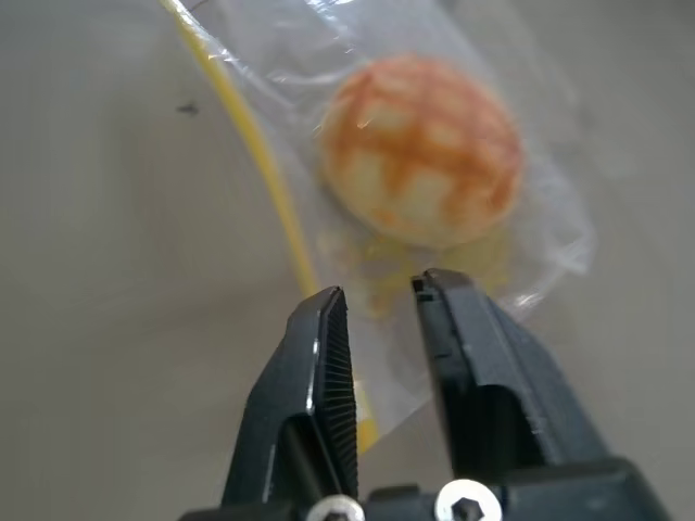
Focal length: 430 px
1. Where along the depth axis is pixel (x=186, y=314), counting from the camera? In inches, please.
6 inches
2. Which one is more distant from the lens: pixel (x=432, y=185) or pixel (x=540, y=352)?
pixel (x=432, y=185)
3. Say the depth of pixel (x=443, y=128). In inches, please.
6 inches
4. Using depth, how far is pixel (x=540, y=352) from pixel (x=359, y=248)? In inches, please.
4 inches
5. How far is pixel (x=359, y=248) from where the picture was taken? In inches, please.
6 inches
6. What's the spatial distance between pixel (x=186, y=314) and pixel (x=494, y=150)? In inches, please.
5 inches
7. Camera-to-pixel (x=494, y=150) range? In inches, please.
7 inches
